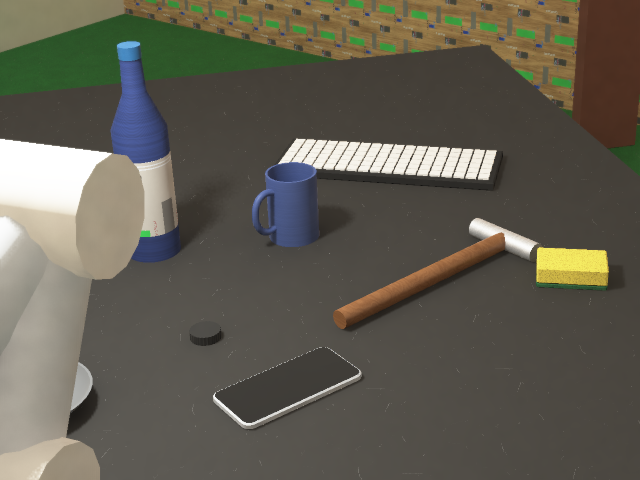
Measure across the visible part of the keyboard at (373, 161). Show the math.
Real size ≈ 35.4 cm
Edge pixels: (281, 155), (498, 170)
Apparent size = √((498 − 281)² + (170 − 155)²) = 218 px
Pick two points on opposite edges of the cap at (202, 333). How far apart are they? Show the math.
Real size ≈ 3.8 cm
Edge pixels: (189, 333), (220, 333)
Apparent size = 220 − 189 = 31 px
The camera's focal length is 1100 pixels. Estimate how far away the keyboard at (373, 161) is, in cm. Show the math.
Depth = focal length × real size / apparent size = 1100 × 35.4 / 218 = 178.6 cm
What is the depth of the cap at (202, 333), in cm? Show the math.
Depth = focal length × real size / apparent size = 1100 × 3.8 / 31 = 134.8 cm
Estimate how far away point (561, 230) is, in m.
1.561
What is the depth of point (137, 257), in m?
1.528
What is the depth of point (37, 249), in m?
0.851
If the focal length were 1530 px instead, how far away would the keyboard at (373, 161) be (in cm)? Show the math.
Depth = focal length × real size / apparent size = 1530 × 35.4 / 218 = 248.4 cm
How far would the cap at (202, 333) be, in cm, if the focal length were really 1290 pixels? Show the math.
Depth = focal length × real size / apparent size = 1290 × 3.8 / 31 = 158.1 cm
